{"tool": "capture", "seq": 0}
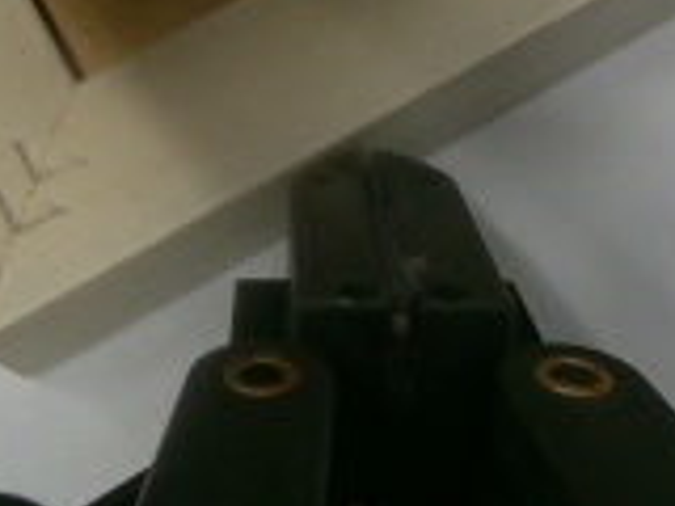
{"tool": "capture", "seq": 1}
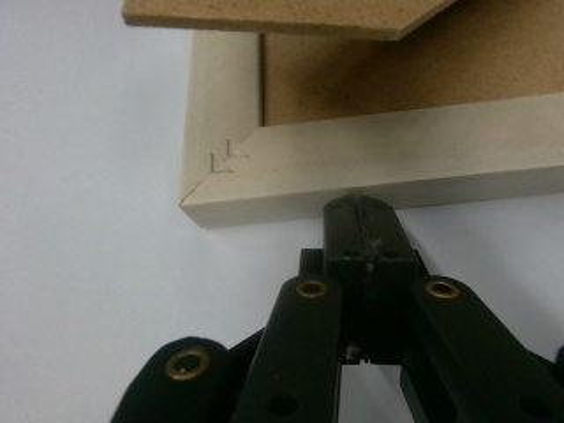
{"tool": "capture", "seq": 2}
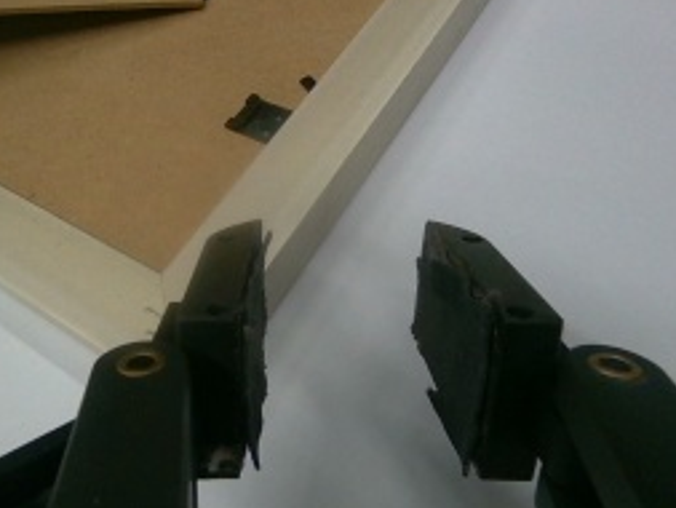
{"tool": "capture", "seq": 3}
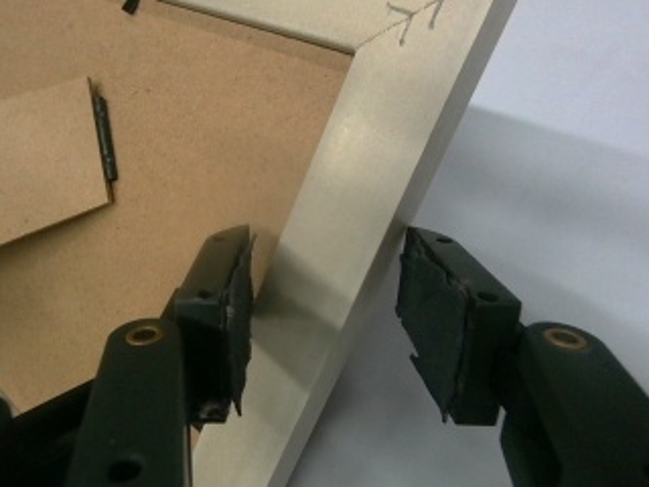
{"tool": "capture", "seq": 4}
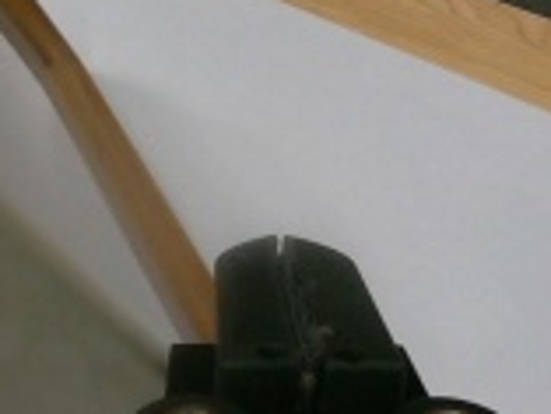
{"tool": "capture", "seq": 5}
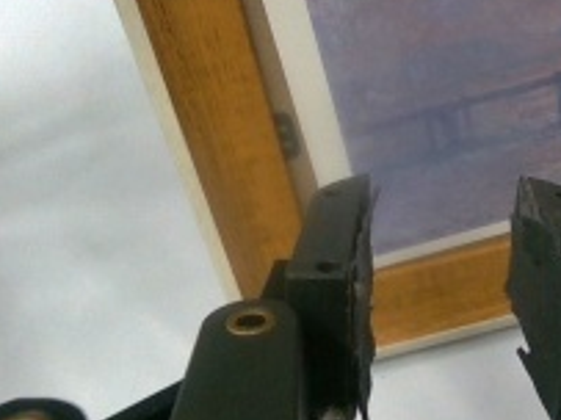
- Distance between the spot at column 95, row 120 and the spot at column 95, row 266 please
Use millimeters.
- roughly 93 millimeters
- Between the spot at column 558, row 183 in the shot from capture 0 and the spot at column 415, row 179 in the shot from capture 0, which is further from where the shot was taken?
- The spot at column 558, row 183 in the shot from capture 0 sits farther back.
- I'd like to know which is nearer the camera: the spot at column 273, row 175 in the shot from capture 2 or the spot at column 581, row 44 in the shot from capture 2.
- It looks like the spot at column 273, row 175 in the shot from capture 2 is nearer.
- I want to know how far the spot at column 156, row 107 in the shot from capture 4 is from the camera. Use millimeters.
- Depth: 341 millimeters.
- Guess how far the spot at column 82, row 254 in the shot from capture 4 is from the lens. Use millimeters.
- The spot at column 82, row 254 in the shot from capture 4 sits about 280 millimeters away.
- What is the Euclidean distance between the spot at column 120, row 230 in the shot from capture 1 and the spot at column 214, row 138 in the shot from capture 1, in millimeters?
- I get 57 millimeters.
